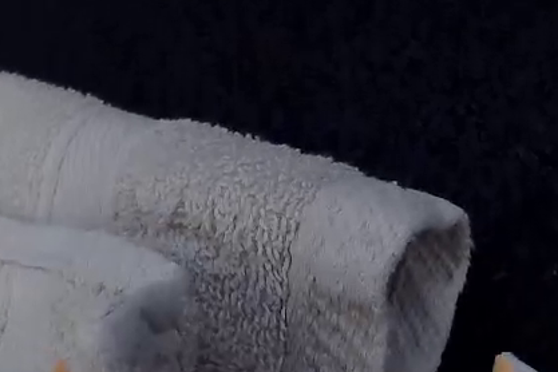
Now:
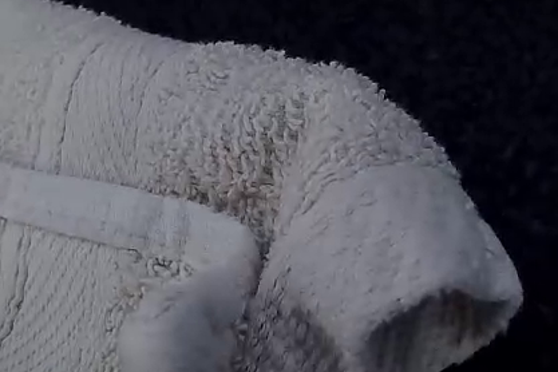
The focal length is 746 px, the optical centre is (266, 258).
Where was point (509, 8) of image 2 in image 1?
[410, 75]
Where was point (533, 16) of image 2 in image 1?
[429, 79]
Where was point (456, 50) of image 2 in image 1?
[369, 111]
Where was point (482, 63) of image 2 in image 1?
[389, 119]
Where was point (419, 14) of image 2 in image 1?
[341, 84]
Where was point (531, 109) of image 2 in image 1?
[427, 151]
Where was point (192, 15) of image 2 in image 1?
[166, 93]
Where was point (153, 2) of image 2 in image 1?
[135, 83]
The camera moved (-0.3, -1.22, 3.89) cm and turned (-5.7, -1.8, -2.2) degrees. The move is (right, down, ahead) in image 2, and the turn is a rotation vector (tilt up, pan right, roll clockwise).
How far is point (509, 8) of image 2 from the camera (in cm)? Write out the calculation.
Match in image 1: (410, 75)
Lens distortion: too large to triangulate
Estimated depth ~ 11.6 cm
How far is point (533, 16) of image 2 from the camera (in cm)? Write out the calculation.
Match in image 1: (429, 79)
Lens distortion: too large to triangulate
Estimated depth ~ 11.4 cm
